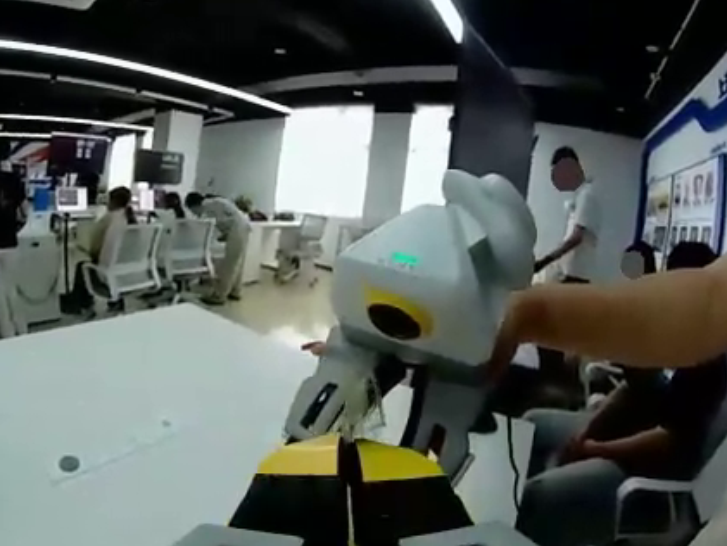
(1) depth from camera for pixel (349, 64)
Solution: 405.8 cm
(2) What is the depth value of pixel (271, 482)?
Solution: 7.5 cm
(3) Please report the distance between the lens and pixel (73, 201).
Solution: 253.7 cm
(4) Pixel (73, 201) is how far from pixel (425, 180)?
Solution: 439.3 cm
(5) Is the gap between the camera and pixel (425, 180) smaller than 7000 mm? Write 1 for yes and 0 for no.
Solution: 1
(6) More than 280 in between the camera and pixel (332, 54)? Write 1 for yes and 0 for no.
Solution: 0
